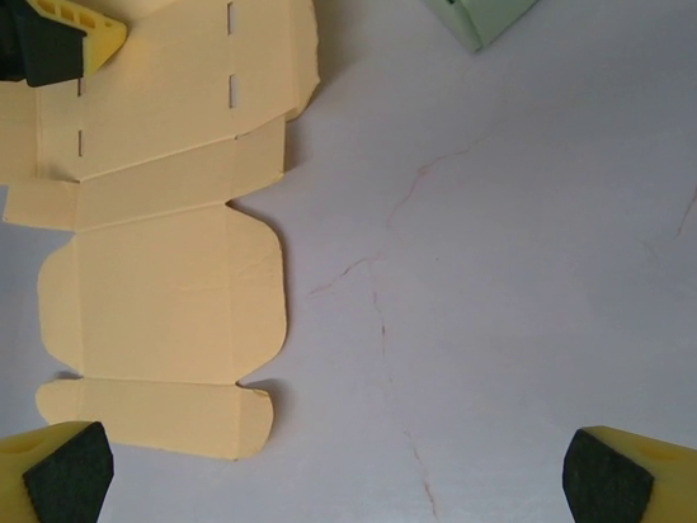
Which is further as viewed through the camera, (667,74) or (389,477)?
(389,477)

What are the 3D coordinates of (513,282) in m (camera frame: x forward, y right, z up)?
(0.209, 0.068, -0.009)

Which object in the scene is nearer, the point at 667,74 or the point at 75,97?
the point at 667,74

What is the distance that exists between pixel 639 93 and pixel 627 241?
5.7 centimetres

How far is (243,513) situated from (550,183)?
0.228 m

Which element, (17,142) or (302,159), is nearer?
(302,159)

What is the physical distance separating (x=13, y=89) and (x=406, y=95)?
32.4 centimetres

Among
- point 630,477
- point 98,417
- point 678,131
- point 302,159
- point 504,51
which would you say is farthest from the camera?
point 98,417

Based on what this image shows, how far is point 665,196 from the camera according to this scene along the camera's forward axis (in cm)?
18.6

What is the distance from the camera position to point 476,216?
218mm

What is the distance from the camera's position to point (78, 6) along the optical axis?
300mm

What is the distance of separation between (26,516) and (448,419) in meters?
0.177

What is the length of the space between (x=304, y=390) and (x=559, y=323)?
0.126 metres

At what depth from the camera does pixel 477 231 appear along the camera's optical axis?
8.56 inches

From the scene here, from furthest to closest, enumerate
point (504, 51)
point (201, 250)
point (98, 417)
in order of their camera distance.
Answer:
1. point (98, 417)
2. point (201, 250)
3. point (504, 51)

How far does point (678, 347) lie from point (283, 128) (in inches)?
8.08

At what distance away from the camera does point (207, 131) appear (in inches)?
11.72

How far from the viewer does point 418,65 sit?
0.236 meters

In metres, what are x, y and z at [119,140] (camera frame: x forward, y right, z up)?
(0.336, -0.156, 0.083)

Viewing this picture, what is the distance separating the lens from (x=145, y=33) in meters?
0.331

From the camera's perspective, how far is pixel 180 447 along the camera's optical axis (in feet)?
0.950

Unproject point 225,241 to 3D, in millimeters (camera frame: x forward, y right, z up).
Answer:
(284, -71, 11)

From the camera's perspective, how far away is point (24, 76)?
0.314 m
